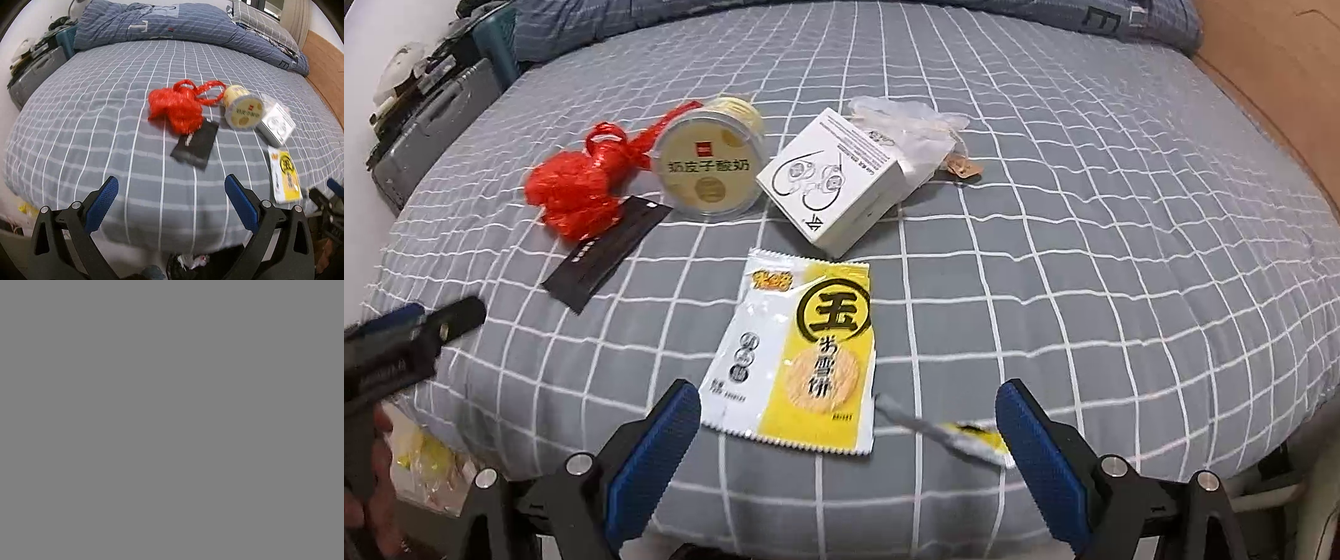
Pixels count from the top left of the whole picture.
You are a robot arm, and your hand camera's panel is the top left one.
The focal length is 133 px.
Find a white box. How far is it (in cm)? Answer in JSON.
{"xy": [276, 126], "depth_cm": 20.9}
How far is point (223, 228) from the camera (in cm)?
15.3
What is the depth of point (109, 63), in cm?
44.1
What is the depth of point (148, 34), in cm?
62.2
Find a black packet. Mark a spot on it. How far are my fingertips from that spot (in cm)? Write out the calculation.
Where the fingertips would meet: pixel (170, 176), depth ~ 13.1 cm
Black packet: pixel (196, 145), depth ~ 22.3 cm
Forward = object depth - fingertip depth = 22.3 - 13.1 = 9.2 cm
Right of the fingertips ~ 4.3 cm
Down from the fingertips ~ -2.8 cm
Distance = sqrt(forward**2 + right**2 + down**2) = sqrt(9.2**2 + 4.3**2 + (-2.8)**2) = 10.5 cm
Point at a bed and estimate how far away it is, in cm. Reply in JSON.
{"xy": [86, 120], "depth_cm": 24.2}
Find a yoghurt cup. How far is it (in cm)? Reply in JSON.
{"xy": [244, 111], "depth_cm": 21.7}
